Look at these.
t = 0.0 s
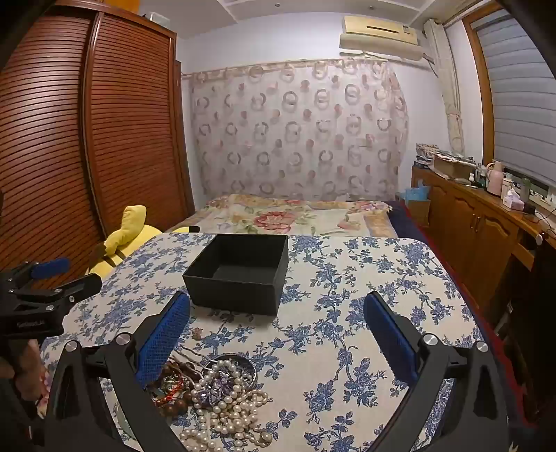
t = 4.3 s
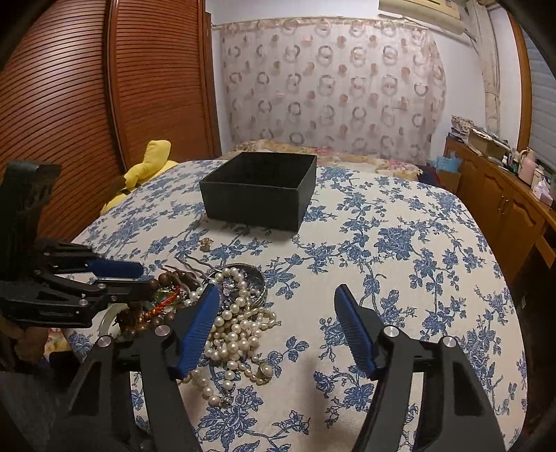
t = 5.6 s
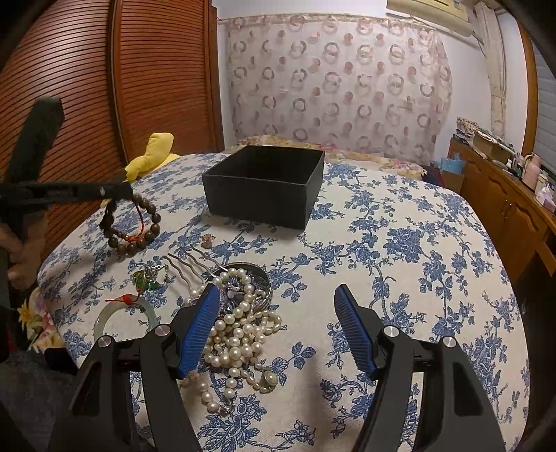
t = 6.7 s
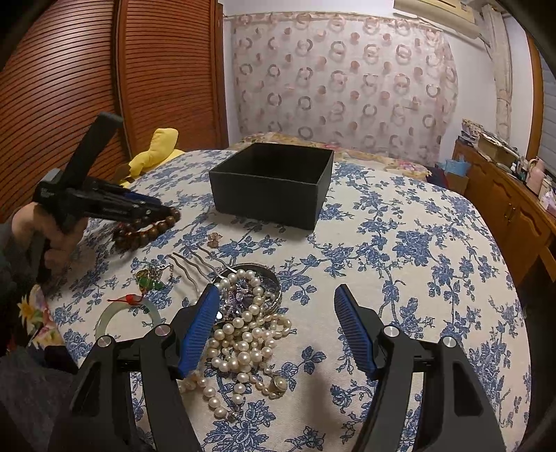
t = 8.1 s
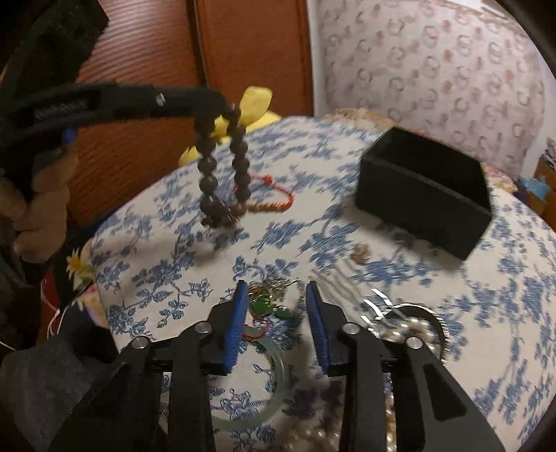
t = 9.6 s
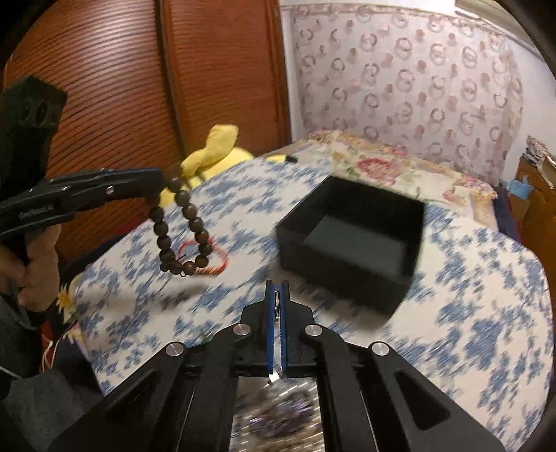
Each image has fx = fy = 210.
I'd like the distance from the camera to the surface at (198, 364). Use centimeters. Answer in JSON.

{"result_cm": 6.2}

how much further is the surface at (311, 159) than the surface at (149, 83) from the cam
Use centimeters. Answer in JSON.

{"result_cm": 48.6}

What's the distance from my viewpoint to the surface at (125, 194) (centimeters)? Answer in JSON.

{"result_cm": 11.6}

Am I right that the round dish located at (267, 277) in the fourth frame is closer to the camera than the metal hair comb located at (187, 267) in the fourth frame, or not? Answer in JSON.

{"result": true}

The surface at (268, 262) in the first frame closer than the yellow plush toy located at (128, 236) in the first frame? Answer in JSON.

{"result": true}

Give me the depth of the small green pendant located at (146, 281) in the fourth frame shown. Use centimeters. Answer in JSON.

{"result_cm": 18.2}

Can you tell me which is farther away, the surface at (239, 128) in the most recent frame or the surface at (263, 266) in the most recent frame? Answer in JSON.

{"result": "surface at (239, 128) in the most recent frame"}

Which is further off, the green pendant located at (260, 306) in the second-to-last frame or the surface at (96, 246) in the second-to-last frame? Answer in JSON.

{"result": "surface at (96, 246) in the second-to-last frame"}

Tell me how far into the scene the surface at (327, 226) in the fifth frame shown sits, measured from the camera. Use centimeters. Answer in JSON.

{"result_cm": 19.0}

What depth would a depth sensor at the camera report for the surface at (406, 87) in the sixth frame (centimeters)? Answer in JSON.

{"result_cm": 129.2}

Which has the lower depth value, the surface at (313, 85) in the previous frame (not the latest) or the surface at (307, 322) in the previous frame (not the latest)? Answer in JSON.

{"result": "surface at (307, 322) in the previous frame (not the latest)"}

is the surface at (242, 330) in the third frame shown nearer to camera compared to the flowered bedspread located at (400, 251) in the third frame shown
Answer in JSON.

{"result": true}

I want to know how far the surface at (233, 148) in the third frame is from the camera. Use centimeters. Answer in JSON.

{"result_cm": 137.3}

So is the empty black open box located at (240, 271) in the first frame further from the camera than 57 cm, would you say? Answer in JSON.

{"result": false}

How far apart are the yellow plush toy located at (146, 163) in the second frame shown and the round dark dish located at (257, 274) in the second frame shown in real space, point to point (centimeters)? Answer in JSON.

{"result_cm": 68.8}

